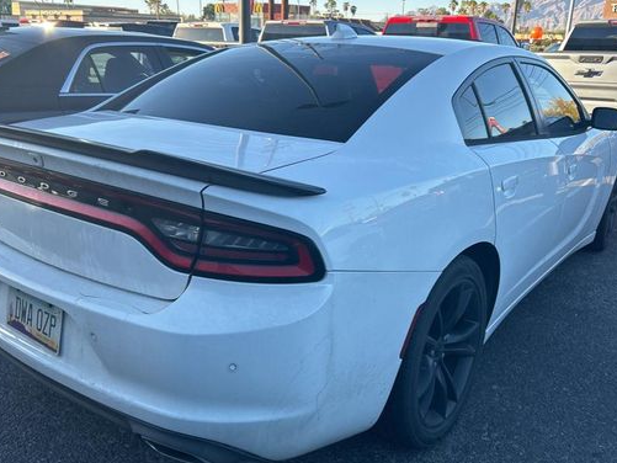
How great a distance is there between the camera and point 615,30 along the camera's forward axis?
9.07 meters

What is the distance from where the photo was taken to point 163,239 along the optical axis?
1.87 m

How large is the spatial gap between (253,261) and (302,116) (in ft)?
3.10

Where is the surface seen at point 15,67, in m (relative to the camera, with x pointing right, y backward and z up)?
(-2.00, -4.37, 1.12)

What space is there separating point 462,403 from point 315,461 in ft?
2.28

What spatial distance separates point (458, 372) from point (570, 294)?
1962 mm

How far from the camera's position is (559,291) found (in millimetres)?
4413

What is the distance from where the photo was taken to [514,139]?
10.1 feet

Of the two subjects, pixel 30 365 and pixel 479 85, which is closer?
pixel 30 365

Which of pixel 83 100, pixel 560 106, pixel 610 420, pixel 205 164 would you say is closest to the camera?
pixel 205 164

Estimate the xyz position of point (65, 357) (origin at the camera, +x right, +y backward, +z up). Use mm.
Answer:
(-780, -2054, -406)

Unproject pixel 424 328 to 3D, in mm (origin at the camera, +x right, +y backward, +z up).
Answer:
(409, -2282, -342)

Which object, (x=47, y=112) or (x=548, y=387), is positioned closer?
(x=548, y=387)

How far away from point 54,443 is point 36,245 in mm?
855

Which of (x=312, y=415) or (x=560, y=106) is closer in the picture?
(x=312, y=415)

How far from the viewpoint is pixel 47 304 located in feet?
6.81

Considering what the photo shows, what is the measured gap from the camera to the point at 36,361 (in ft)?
7.04

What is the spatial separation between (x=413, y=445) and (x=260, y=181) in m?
1.29

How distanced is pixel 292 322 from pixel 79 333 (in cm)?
71

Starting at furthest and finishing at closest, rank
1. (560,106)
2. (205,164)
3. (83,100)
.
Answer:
(83,100) > (560,106) > (205,164)

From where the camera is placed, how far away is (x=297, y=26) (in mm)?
14204

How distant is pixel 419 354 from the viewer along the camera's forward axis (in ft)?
7.56

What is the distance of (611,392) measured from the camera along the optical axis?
10.3ft
